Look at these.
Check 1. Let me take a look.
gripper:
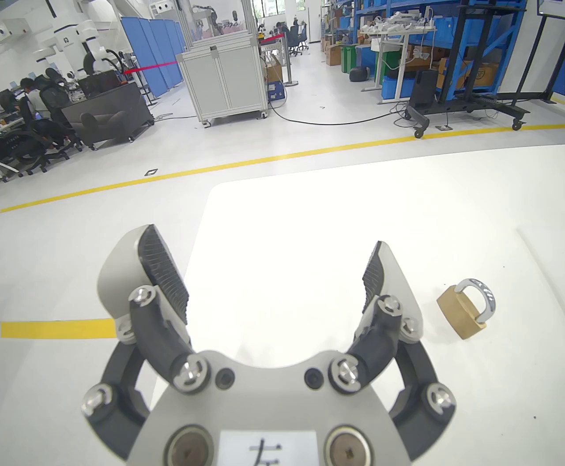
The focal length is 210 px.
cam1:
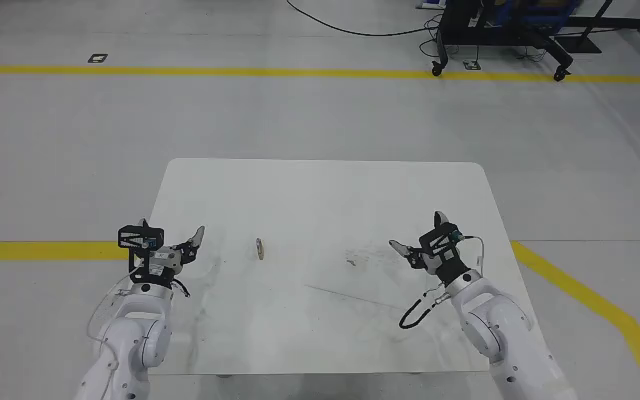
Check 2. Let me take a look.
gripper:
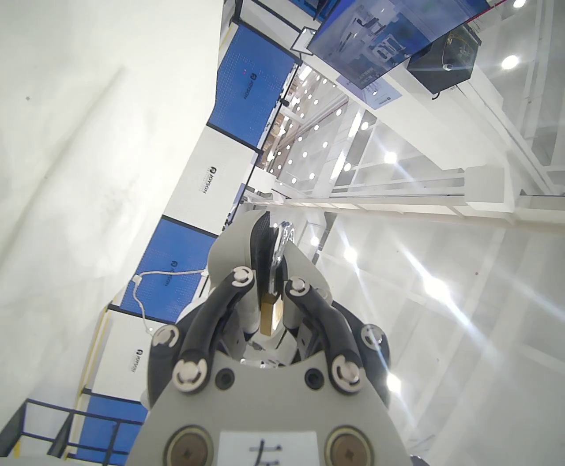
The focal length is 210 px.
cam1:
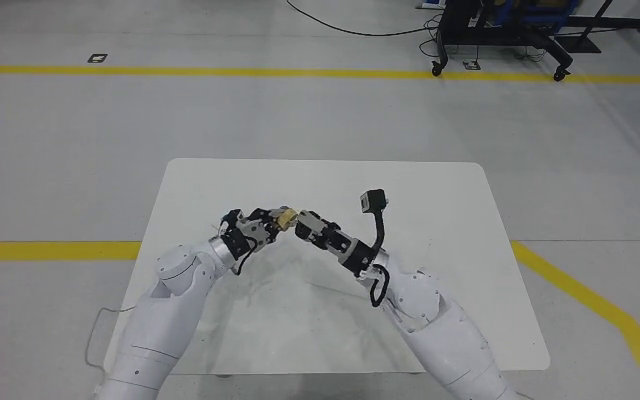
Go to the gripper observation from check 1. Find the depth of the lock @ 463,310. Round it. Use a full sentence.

The lock @ 463,310 is at a depth of 19 cm.

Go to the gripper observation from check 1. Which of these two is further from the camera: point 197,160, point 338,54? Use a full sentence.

When point 197,160 and point 338,54 are compared by camera distance, the farther is point 338,54.

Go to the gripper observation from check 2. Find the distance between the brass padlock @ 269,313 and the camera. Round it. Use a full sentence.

Looking through the camera, the brass padlock @ 269,313 is about 12 cm away.

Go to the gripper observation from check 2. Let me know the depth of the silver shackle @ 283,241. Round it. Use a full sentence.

The silver shackle @ 283,241 lies at roughly 12 cm from the camera.

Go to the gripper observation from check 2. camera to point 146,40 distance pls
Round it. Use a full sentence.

Point 146,40 lies at roughly 17 cm from the camera.

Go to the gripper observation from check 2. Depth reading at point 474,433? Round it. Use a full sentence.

In camera coordinates, point 474,433 has a depth of 274 cm.

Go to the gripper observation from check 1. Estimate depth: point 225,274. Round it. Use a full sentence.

The estimated depth of point 225,274 from the camera is 29 cm.

